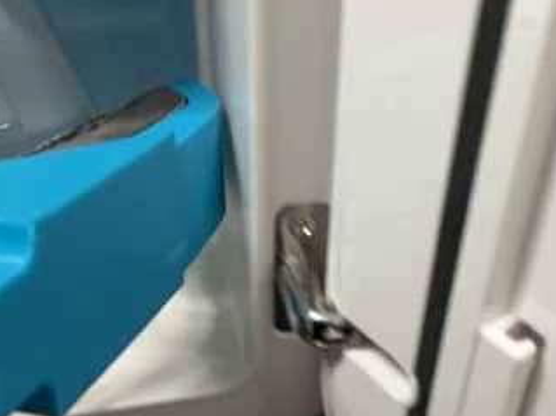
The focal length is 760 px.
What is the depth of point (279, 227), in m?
0.156
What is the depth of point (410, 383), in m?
0.142
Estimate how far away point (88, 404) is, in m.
0.175
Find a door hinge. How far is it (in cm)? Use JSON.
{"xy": [311, 315], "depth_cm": 15.2}
